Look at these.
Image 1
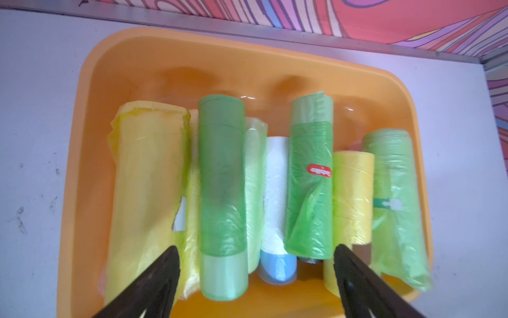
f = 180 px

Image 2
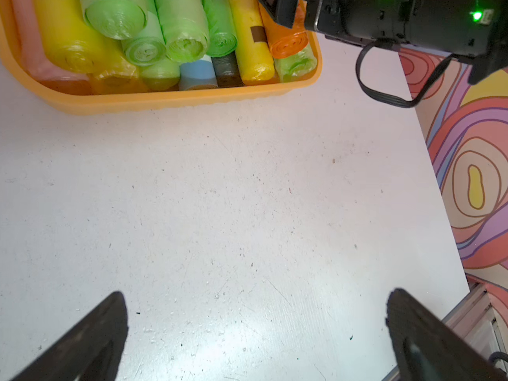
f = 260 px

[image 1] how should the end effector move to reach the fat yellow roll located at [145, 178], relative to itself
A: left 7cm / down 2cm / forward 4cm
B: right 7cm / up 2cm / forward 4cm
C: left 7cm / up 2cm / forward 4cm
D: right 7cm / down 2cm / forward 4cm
C: left 7cm / up 2cm / forward 4cm
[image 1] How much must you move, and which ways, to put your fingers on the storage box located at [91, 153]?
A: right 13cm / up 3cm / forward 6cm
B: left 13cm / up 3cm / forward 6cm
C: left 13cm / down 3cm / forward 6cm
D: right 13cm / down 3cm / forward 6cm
B: left 13cm / up 3cm / forward 6cm
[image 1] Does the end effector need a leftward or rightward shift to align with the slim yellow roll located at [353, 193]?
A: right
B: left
A: right
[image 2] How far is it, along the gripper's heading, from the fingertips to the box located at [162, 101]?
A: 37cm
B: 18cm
B: 18cm
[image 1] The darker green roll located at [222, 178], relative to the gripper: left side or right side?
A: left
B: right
A: left
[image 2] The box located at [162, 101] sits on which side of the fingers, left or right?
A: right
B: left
B: left
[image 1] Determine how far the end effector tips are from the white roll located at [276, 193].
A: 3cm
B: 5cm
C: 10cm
C: 10cm
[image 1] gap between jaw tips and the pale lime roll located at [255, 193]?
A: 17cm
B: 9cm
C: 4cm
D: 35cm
B: 9cm
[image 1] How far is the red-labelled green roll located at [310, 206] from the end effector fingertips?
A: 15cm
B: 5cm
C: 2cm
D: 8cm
D: 8cm
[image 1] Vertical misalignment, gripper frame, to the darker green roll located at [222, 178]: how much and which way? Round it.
up 1cm
